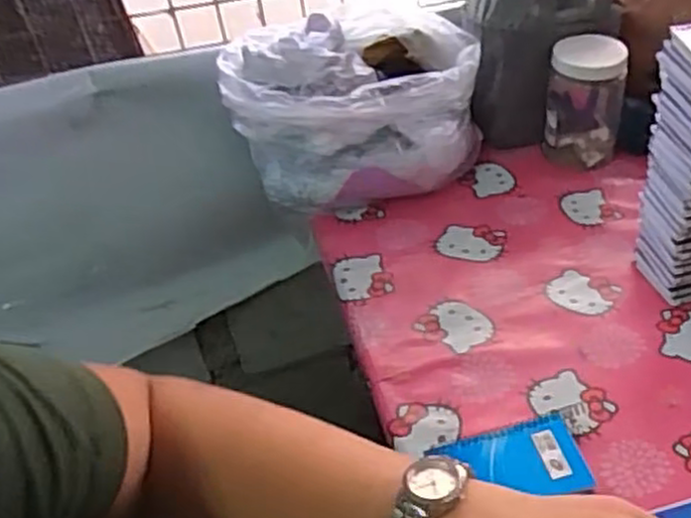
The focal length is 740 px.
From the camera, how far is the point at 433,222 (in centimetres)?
95.7

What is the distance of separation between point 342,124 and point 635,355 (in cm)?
43.8

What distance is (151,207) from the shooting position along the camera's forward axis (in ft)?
3.704

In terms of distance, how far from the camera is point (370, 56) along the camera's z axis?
1008 mm

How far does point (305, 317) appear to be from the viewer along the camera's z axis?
1.262 meters

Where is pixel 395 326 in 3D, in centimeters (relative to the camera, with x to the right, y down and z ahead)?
(6.0, 7.6, 81.8)

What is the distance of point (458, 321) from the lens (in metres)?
0.816

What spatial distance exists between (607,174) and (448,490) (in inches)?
30.62

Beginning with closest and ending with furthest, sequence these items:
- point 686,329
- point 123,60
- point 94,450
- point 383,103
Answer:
point 94,450 → point 686,329 → point 383,103 → point 123,60

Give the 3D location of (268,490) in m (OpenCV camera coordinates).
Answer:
(-0.036, 0.118, 0.379)

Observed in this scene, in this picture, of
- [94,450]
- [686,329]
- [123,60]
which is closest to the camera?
[94,450]

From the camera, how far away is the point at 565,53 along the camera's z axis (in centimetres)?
95.9

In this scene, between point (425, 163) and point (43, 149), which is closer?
point (425, 163)

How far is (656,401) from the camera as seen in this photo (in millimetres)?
696

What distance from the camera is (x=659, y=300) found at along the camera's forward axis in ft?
2.596

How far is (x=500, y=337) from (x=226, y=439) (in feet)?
1.527

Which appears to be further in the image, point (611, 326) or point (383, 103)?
point (383, 103)

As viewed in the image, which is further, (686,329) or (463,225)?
(463,225)

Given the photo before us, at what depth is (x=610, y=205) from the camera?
930 millimetres

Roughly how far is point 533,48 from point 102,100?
21.85 inches

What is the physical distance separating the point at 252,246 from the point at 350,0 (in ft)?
1.249

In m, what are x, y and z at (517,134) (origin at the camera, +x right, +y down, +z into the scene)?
(0.251, -0.176, 1.050)

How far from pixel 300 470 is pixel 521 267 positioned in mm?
560
